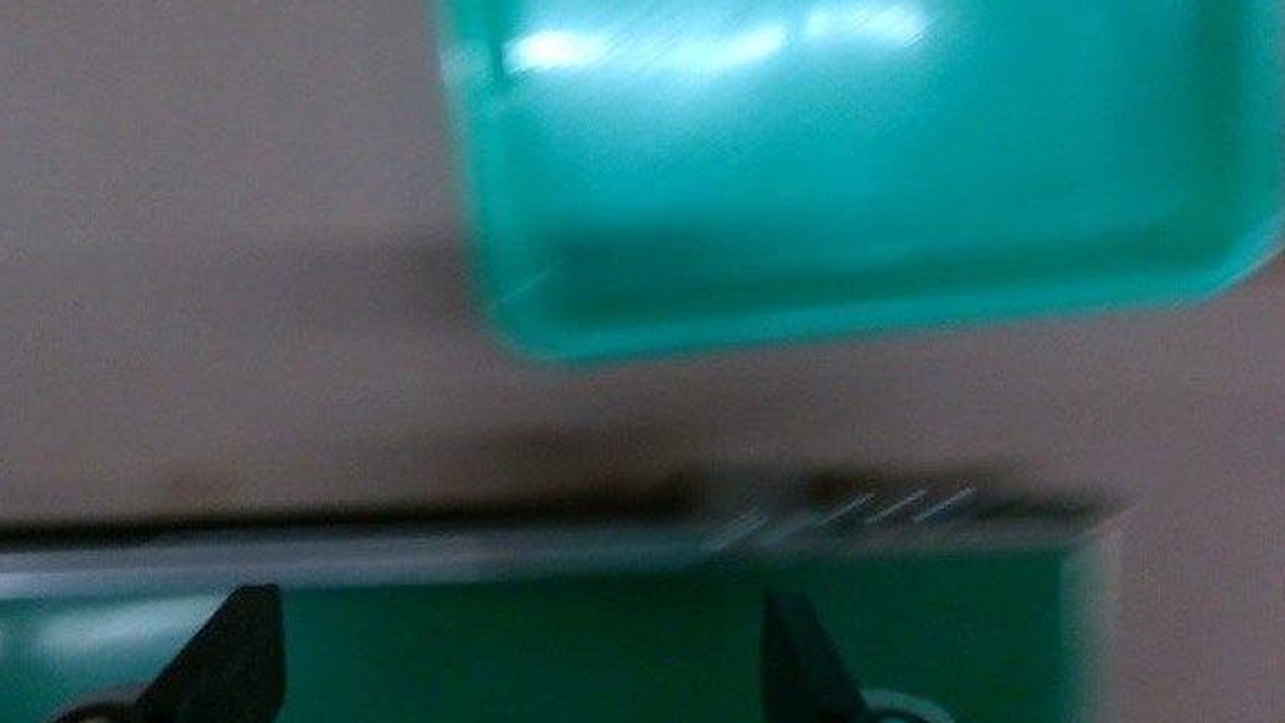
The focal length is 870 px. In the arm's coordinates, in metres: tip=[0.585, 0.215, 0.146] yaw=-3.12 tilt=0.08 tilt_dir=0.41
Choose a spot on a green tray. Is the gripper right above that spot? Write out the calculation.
Green tray: pixel (828, 47)
Spot straight below the gripper: (585, 407)
Error right in the picture ≈ 0.082 m
Error up in the picture ≈ 0.123 m
Picture right, in the arm's axes = (cos(yaw), sin(yaw)) = (cos(-3.12), sin(-3.12)) = (-1.000, -0.022)
Picture up, in the arm's axes = (-sin(yaw), cos(yaw)) = (0.022, -1.000)
Move = error right × picture right + error up × picture up = 0.082 × (-1.000, -0.022) + 0.123 × (0.022, -1.000) = (-0.079, -0.125) m
Target = tip + move = (0.585, 0.215) + (-0.079, -0.125) = (0.506, 0.090) m
Distance to move = √((-0.079)² + (-0.125)²) = 0.148 m
Lined up (within 0.02 m)? 0.148 ≥ 0.02, so no
